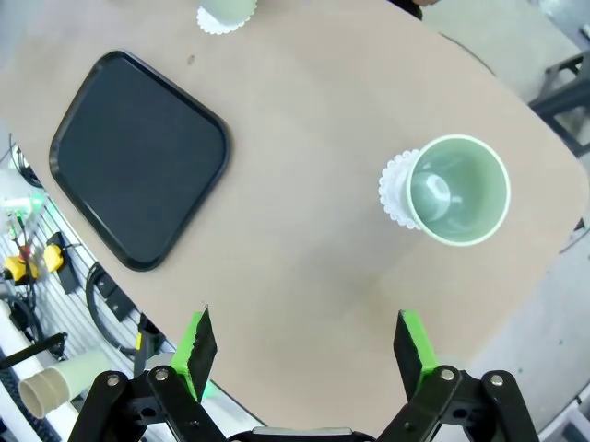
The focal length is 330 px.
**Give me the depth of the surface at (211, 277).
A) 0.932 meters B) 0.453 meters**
B

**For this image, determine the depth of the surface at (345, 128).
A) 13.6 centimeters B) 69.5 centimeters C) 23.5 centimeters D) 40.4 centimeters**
D

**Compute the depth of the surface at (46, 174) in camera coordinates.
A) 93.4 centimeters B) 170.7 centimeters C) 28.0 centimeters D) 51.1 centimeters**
D

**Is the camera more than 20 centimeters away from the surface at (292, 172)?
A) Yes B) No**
A

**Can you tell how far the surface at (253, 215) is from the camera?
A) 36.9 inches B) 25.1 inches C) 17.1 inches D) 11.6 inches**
C

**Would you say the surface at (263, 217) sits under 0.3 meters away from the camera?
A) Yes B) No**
B

